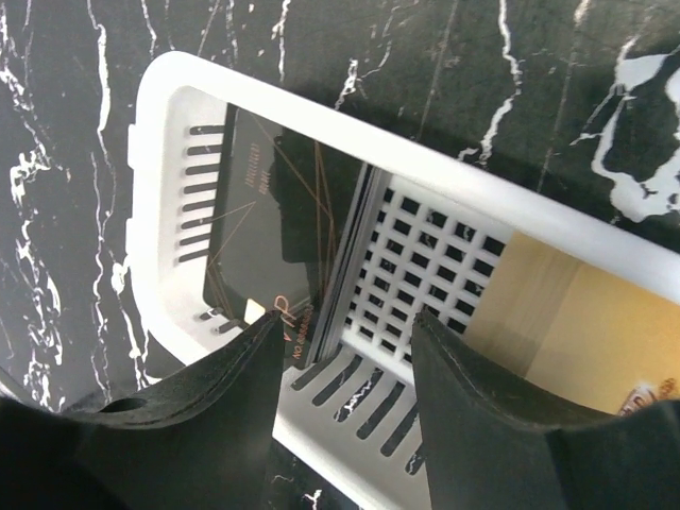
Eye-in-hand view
Operator: Please estimate how far point x=170, y=324 lies from point x=188, y=431. Give it in inches. Digits only.
Robot: 4.8
Operator: Estimate how far from the lens point x=188, y=431 is. Give it in inches. Digits only.
Robot: 2.5
Operator: Estimate the distance from the camera to point x=50, y=393. Give it in inches. Digits only.
Robot: 14.9
Operator: Guess how far point x=290, y=474 is from the lens. Give it in inches. Digits only.
Robot: 9.0
